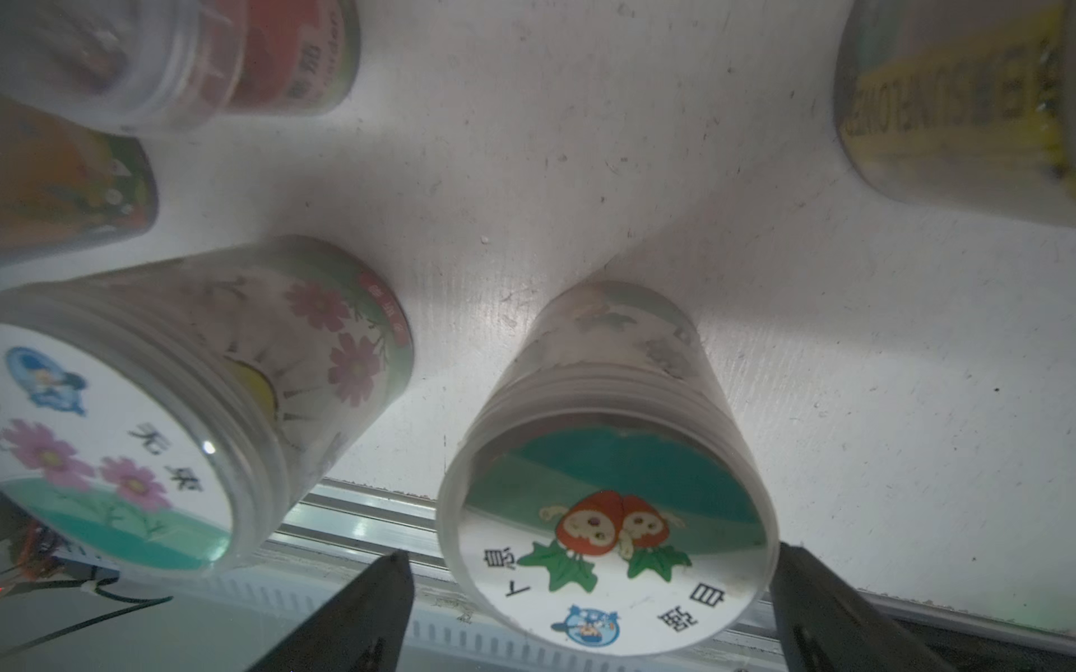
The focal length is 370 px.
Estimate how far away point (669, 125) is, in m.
0.129
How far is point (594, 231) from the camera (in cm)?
14.5
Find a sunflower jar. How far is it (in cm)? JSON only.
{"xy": [196, 379], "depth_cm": 9.2}
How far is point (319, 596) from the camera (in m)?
0.256
